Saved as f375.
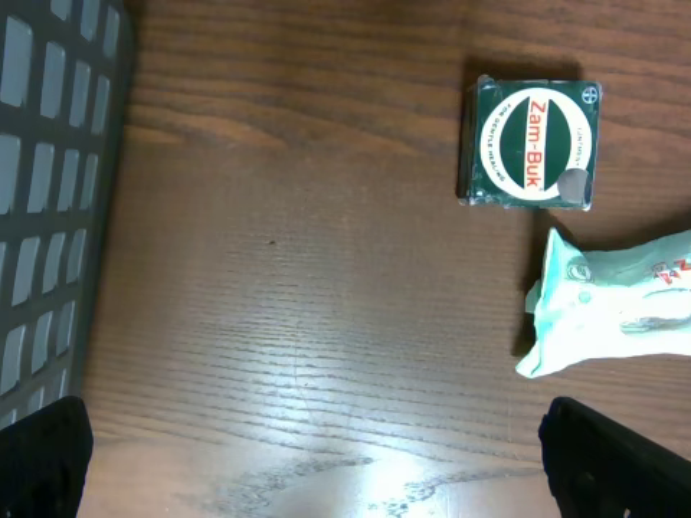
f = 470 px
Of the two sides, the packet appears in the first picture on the right.
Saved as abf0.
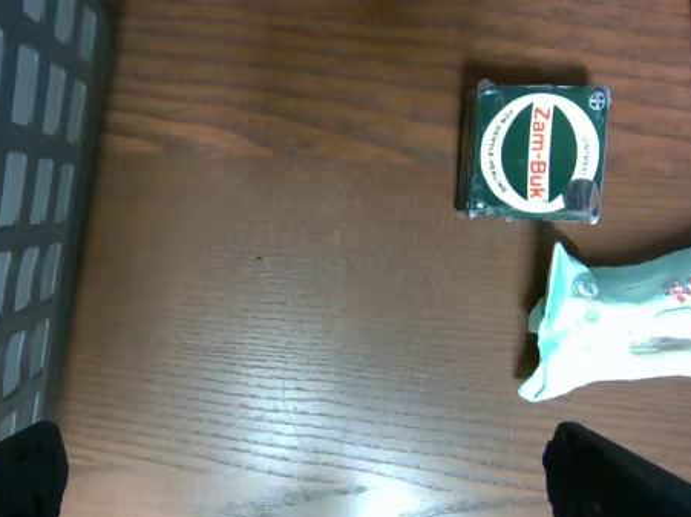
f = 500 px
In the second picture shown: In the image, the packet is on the right.
